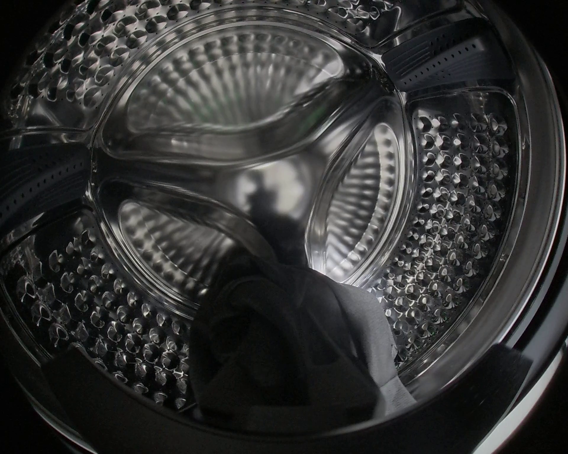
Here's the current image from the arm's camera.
Operator: What's the depth of the point at (397, 127) in this frame? Give it in m. Digits only.
Robot: 0.164
Operator: what depth is the point at (393, 129) at
Give it in m. Digits only.
Robot: 0.165
Operator: Give me the depth of the point at (400, 136). Give it in m. Digits only.
Robot: 0.171
